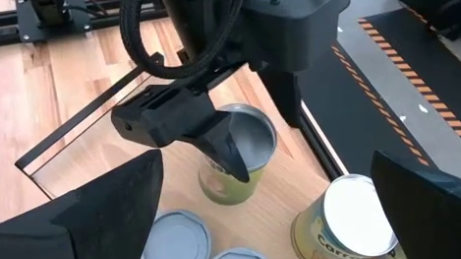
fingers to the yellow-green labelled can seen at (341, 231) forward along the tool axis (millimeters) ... 108
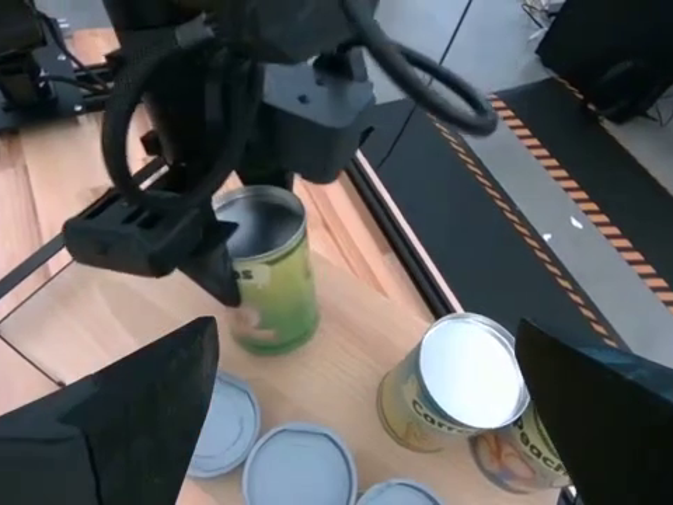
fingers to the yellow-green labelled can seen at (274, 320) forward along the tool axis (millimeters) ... 167
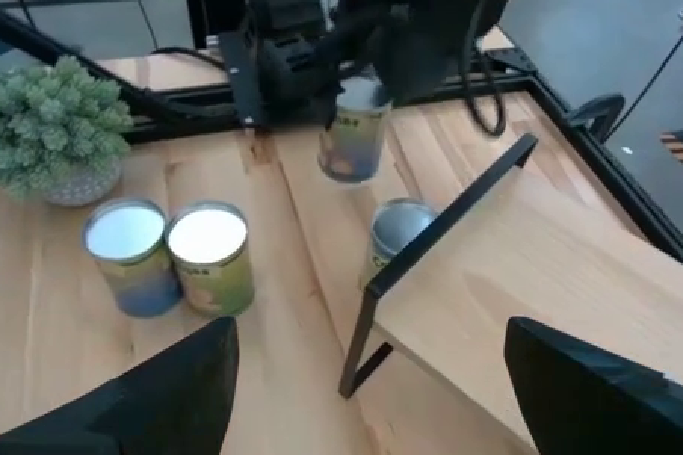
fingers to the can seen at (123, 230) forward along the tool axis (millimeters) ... 289
